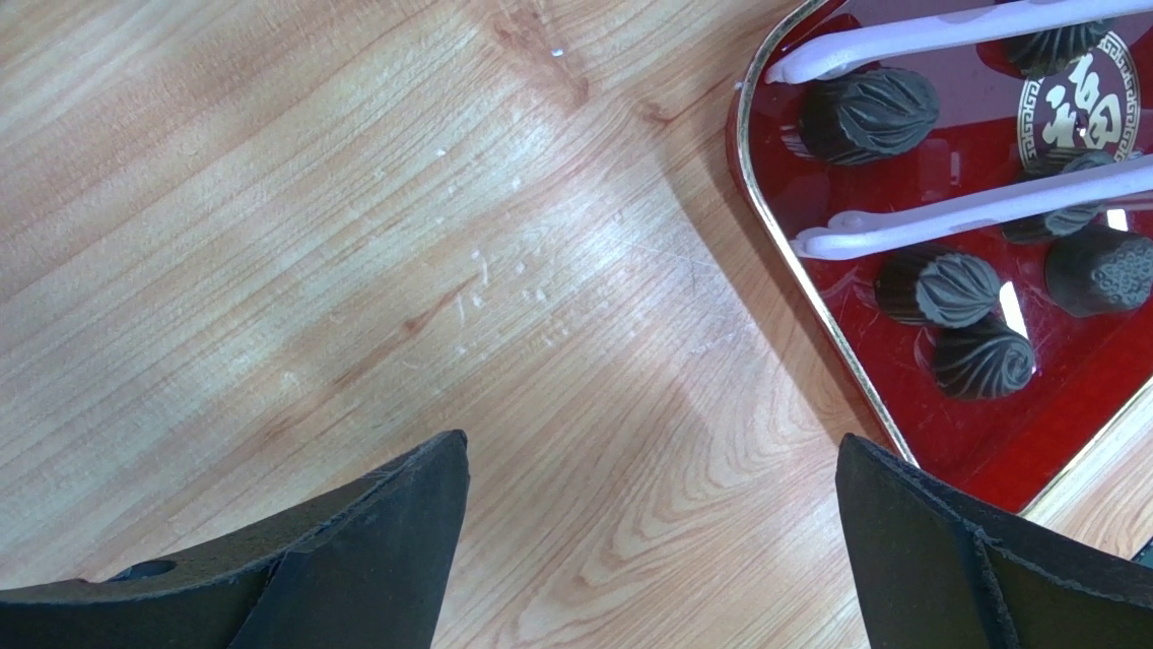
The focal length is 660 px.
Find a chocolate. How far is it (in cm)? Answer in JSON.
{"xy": [936, 282], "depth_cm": 18.2}
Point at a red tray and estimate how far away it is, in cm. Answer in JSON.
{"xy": [999, 445], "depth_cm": 22.4}
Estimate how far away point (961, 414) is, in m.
0.217
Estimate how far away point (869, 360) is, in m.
0.197
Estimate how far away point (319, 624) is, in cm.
8.3
